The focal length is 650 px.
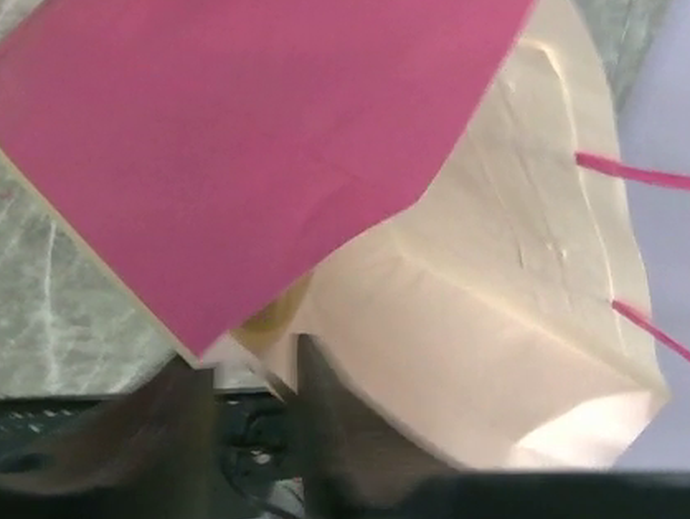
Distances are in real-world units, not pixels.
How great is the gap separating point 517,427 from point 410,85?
0.578 feet

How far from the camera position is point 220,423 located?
0.50 meters

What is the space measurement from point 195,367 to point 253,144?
0.06 m

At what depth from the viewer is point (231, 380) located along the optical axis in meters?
0.49

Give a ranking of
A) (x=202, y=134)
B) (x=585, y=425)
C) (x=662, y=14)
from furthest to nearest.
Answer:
(x=662, y=14), (x=585, y=425), (x=202, y=134)

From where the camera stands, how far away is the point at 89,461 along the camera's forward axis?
0.07 m

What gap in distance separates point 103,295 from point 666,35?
0.58 m

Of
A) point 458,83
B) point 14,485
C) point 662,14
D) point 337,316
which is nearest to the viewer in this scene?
point 14,485

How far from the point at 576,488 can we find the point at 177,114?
0.571ft

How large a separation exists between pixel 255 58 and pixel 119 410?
0.13m

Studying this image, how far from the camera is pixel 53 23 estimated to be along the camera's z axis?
0.27 meters

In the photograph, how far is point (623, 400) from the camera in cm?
28.2

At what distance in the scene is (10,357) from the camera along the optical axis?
0.37 m

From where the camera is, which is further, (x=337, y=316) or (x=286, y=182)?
(x=337, y=316)

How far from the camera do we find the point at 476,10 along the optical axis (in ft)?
0.54

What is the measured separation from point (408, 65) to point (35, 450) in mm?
124

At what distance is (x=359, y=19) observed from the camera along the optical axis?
18.1 cm

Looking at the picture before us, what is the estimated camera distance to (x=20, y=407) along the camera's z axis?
39.1cm

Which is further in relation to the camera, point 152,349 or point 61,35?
point 152,349

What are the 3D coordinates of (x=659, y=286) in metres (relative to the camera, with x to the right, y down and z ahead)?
(0.309, 0.027, 0.669)

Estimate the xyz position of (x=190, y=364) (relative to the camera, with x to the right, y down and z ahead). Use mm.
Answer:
(-32, 22, 132)

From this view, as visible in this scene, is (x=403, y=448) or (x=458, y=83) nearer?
(x=403, y=448)

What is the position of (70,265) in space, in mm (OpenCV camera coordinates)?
(-166, 3, 375)
